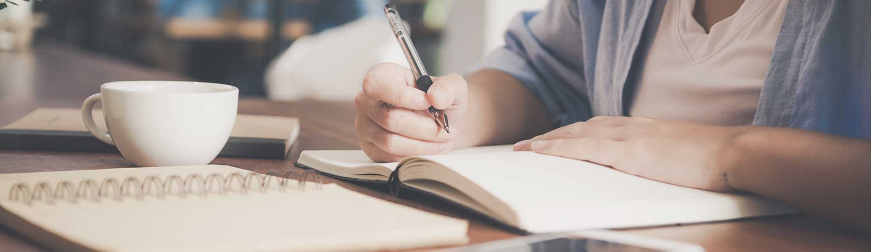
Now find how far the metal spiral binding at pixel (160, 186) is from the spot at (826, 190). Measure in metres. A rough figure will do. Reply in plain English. Measured in 3D, the distance from the spot at (826, 190) to the metal spiral binding at pixel (160, 186) is 0.38 m.
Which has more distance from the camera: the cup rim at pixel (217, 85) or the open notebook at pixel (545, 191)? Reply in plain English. Of the open notebook at pixel (545, 191) and the cup rim at pixel (217, 85), the one with the larger depth is the cup rim.
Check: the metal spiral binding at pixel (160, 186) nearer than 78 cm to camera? yes
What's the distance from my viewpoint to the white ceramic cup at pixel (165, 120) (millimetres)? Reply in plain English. The range from the camera to the white ceramic cup at pixel (165, 120) is 717 mm.
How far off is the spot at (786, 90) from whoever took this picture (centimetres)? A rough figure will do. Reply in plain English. Relative to the camera, the spot at (786, 90) sits at a depth of 79 cm.
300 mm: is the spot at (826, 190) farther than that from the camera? yes
